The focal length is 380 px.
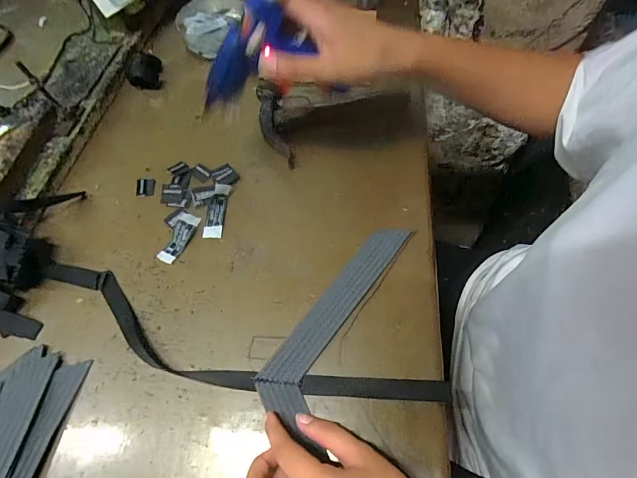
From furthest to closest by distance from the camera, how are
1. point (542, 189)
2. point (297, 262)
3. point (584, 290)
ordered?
point (542, 189)
point (297, 262)
point (584, 290)

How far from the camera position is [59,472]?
305 mm

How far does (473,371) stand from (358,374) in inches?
5.34

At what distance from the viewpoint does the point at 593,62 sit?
0.326m

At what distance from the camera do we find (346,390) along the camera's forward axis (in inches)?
12.38

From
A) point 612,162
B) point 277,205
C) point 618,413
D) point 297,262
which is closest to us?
point 618,413

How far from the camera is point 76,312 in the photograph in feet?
1.222

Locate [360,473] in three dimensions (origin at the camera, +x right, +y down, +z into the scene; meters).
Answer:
(0.028, 0.153, 0.244)

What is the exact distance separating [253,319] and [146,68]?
1.276 feet

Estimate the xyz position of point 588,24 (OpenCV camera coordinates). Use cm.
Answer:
(34.1, -27.0, 45.9)

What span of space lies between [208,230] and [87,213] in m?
0.143

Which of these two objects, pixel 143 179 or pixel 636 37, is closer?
pixel 636 37

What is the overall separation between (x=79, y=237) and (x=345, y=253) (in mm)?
283

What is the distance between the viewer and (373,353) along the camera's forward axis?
326mm

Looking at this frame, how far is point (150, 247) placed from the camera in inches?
15.79

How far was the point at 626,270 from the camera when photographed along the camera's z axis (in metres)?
0.199

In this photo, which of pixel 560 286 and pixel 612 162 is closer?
pixel 560 286

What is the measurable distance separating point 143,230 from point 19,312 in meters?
0.133

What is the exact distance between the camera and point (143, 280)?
0.381m

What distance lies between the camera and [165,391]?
327 millimetres

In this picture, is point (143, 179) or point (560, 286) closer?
point (560, 286)

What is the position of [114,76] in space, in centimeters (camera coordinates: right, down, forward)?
(-27.6, -22.0, 52.8)

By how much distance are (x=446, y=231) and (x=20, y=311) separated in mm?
772
